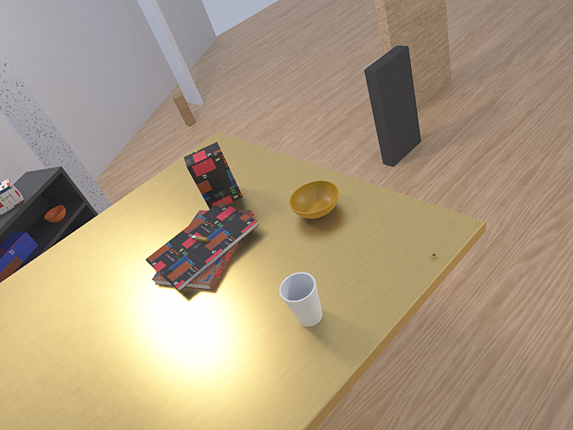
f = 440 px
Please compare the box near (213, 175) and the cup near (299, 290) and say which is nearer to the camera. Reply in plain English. The cup, I think.
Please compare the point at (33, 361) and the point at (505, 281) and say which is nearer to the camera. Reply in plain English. The point at (33, 361), I think.
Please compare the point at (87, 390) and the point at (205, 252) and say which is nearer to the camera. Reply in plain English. The point at (87, 390), I think.
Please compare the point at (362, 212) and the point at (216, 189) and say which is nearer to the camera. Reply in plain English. The point at (362, 212), I think.
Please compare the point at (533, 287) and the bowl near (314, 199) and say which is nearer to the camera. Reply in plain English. The bowl near (314, 199), I think.
